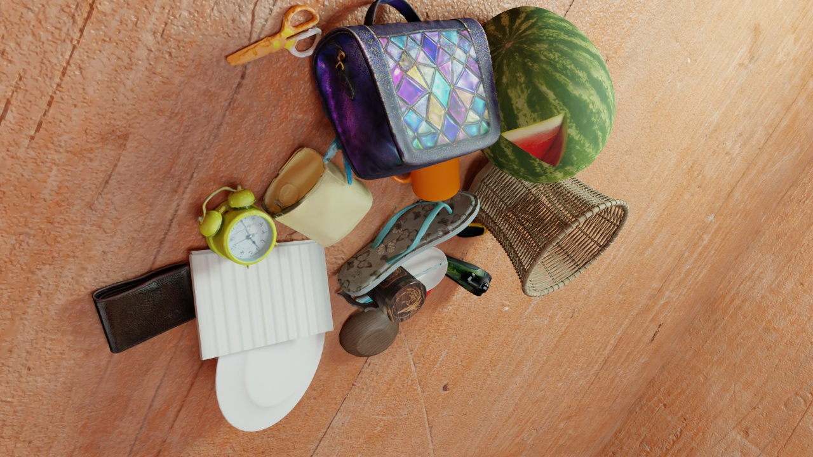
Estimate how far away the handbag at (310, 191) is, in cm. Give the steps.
Edge pixels: (278, 171), (357, 224)
True size across the view: about 13.3 cm
Apparent size = sqrt((357 - 278)^2 + (224 - 171)^2) = 95 px
Focal length: about 580 px
Distance from the camera = focal length * true size / apparent size = 580 * 13.3 / 95 = 81.2 cm
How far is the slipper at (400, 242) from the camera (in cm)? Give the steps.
Edge pixels: (338, 284), (473, 195)
True size across the view: about 26.6 cm
Apparent size = sqrt((473 - 338)^2 + (284 - 195)^2) = 162 px
Distance from the camera = focal length * true size / apparent size = 580 * 26.6 / 162 = 95.2 cm
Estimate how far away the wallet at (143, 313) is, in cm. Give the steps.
Edge pixels: (99, 319), (192, 288)
True size across the view: about 12.9 cm
Apparent size = sqrt((192 - 99)^2 + (319 - 288)^2) = 98 px
Distance from the camera = focal length * true size / apparent size = 580 * 12.9 / 98 = 76.3 cm
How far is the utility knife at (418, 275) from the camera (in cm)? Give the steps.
Edge pixels: (363, 303), (432, 253)
True size across the view: about 15.1 cm
Apparent size = sqrt((432 - 363)^2 + (303 - 253)^2) = 85 px
Distance from the camera = focal length * true size / apparent size = 580 * 15.1 / 85 = 103.0 cm
